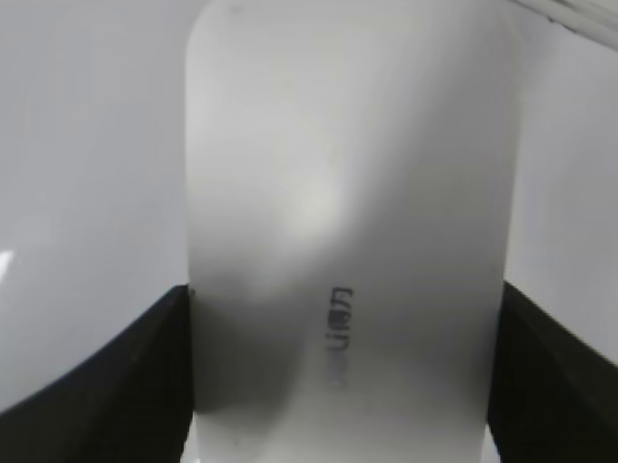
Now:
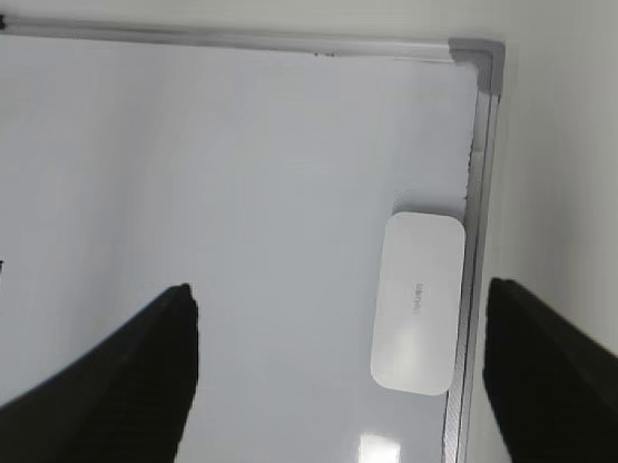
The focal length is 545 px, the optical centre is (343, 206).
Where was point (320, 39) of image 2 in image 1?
out of view
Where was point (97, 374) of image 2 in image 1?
on the gripper
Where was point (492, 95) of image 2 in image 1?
out of view
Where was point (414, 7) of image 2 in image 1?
out of view
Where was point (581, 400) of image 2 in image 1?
on the gripper
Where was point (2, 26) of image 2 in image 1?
out of view
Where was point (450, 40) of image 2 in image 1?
out of view
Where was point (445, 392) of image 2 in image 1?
out of view
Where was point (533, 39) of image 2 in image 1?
out of view
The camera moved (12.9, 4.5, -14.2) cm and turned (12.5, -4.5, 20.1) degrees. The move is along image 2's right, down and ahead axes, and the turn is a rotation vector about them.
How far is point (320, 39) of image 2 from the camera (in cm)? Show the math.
In image 1: out of view, so can't triangulate
Depth by eye: about 47.0 cm
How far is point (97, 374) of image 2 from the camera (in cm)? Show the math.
In image 1: it moves with the camera, so can't triangulate
Depth by eye: about 8.3 cm
